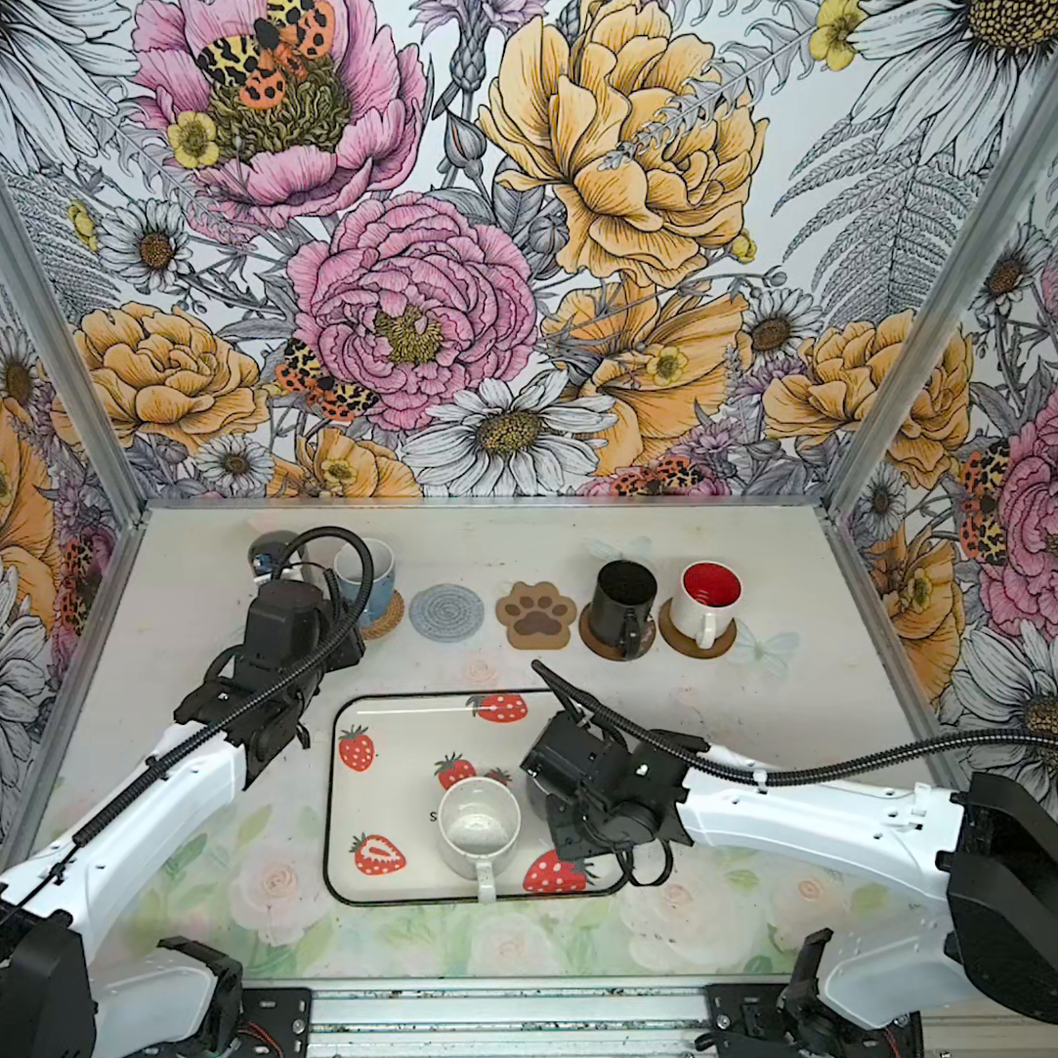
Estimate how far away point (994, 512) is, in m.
0.931
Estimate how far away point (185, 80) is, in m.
0.821
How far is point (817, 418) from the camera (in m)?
1.168
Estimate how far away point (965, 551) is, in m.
0.987
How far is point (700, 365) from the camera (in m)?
1.097
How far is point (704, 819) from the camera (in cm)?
55.6
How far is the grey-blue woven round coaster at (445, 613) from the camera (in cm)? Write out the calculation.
Edges: (406, 613), (484, 613)
Real span: about 11.4 cm
Apparent span = 484 - 406 = 78 px
Focal length: about 740 px
Distance from the camera = focal length * real span / apparent span = 740 * 11.4 / 78 = 108.2 cm
